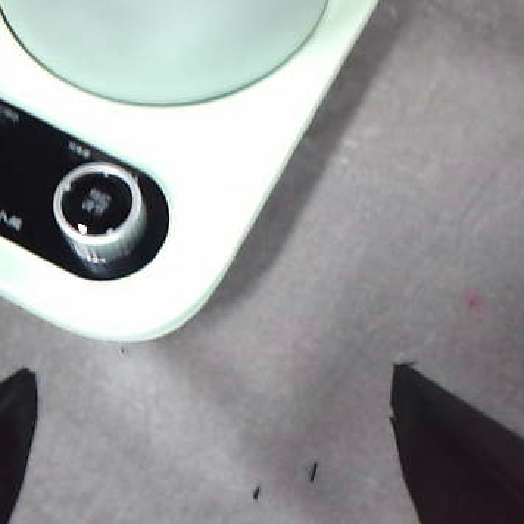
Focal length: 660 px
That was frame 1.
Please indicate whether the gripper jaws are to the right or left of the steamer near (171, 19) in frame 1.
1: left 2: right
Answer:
2
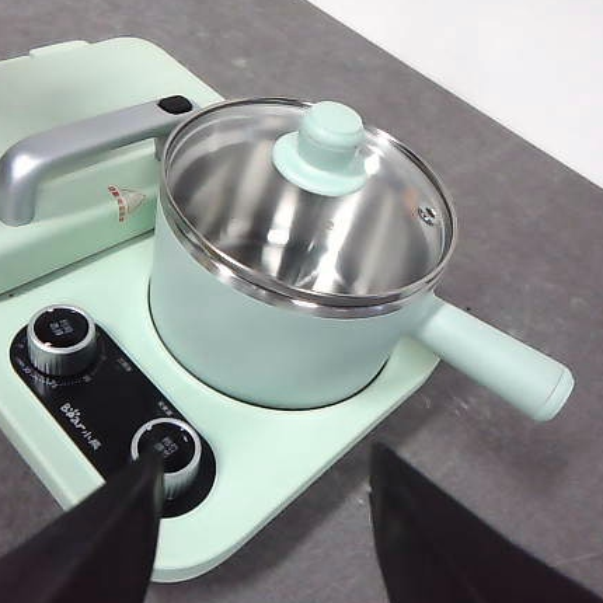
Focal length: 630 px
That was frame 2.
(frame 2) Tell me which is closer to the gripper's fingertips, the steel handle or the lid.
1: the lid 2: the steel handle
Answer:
1
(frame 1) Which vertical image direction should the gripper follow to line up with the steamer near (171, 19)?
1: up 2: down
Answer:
1
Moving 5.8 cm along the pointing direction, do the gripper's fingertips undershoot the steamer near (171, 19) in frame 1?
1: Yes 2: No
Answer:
1
